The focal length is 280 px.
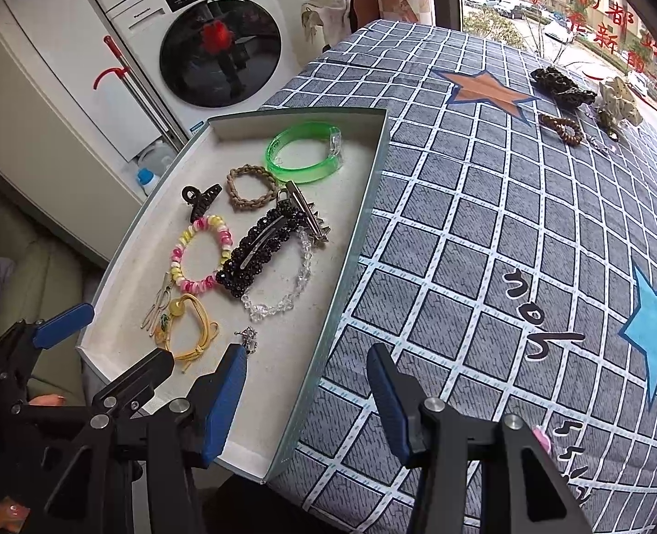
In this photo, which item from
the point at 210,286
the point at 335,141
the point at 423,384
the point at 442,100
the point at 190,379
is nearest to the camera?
the point at 423,384

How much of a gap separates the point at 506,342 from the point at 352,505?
0.453 feet

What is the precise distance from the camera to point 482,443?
6.3cm

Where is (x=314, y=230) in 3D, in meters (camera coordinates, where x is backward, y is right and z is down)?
(-0.206, -0.010, -0.027)

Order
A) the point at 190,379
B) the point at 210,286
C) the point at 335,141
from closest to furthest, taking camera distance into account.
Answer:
the point at 190,379
the point at 210,286
the point at 335,141

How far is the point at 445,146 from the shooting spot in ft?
0.780

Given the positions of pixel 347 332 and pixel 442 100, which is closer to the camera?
pixel 347 332

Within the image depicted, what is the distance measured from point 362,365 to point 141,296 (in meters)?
0.205

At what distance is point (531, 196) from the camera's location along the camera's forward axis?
19.8 centimetres

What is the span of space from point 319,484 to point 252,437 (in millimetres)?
52

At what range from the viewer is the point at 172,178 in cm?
25.7

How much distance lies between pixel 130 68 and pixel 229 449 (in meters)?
0.990

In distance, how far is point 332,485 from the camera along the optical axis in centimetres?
13.2

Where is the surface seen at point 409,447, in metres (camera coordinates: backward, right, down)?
(-0.063, 0.023, 0.048)

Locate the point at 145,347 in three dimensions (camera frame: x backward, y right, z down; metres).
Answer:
(-0.196, -0.153, 0.067)

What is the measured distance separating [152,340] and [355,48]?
53.9cm

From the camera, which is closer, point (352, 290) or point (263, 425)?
point (263, 425)

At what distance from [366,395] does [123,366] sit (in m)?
0.206

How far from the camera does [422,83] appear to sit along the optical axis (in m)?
0.297

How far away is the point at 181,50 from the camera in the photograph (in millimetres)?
697

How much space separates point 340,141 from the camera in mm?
236

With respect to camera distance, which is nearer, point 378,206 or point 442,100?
point 378,206

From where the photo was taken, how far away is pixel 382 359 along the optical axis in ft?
0.341
